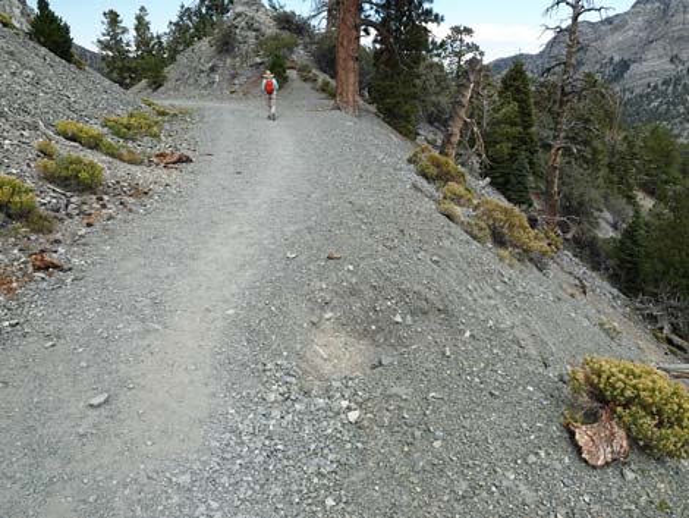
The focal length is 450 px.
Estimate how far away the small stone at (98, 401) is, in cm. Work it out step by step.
Edges: (88, 405), (109, 395)
Actual span ~ 24.2 cm
Apparent span = sqrt((109 - 88)**2 + (405 - 395)**2) = 23 px
Depth = focal length * actual span / apparent span = 450 * 24.2 / 23 = 473.5 cm
